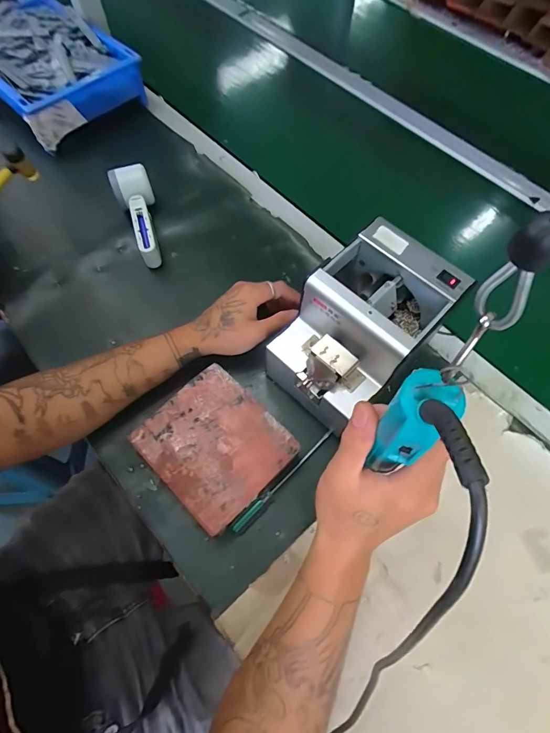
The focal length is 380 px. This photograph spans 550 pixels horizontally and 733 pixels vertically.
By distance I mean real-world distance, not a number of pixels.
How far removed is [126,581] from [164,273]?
0.447m

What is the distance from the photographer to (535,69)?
34.62 inches

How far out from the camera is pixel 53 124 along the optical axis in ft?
1.990

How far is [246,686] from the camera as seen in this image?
31.6 cm

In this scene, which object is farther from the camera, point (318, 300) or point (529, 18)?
point (529, 18)

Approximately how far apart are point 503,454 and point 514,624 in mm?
172

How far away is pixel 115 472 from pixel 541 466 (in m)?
0.494

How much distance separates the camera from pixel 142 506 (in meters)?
0.425

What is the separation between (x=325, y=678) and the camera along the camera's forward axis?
0.306m

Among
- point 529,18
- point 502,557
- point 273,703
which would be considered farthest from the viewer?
point 529,18

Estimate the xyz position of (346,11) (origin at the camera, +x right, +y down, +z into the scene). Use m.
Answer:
(0.213, -1.063, 1.146)

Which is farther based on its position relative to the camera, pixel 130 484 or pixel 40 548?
pixel 40 548

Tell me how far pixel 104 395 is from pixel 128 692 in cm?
35.5

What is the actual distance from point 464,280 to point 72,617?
1.931 ft

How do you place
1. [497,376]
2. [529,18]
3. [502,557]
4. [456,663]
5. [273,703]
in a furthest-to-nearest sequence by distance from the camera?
1. [529,18]
2. [497,376]
3. [502,557]
4. [456,663]
5. [273,703]

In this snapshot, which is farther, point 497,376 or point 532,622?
point 497,376

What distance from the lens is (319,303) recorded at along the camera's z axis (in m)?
0.385

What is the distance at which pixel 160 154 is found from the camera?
0.647 m

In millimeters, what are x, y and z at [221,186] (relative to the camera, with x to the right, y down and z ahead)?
(-89, -300, 640)

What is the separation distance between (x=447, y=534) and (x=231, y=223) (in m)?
0.507

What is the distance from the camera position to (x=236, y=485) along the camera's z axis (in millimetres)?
400

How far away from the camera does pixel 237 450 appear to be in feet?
1.354

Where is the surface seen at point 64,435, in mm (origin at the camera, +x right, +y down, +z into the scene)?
(-229, 75, 416)
